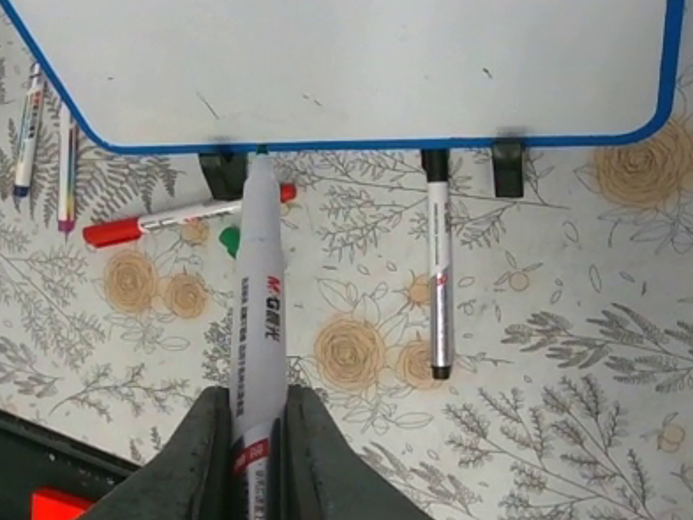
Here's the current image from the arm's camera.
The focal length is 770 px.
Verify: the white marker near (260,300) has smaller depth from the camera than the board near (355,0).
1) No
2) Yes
2)

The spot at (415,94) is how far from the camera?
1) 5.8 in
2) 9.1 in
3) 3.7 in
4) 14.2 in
4)

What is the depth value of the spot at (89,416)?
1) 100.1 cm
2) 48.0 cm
2)

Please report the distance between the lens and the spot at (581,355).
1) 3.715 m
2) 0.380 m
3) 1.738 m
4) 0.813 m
2)

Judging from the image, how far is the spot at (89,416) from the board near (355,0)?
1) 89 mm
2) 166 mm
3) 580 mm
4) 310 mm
4)

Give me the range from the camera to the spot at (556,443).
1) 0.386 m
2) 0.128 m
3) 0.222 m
1)

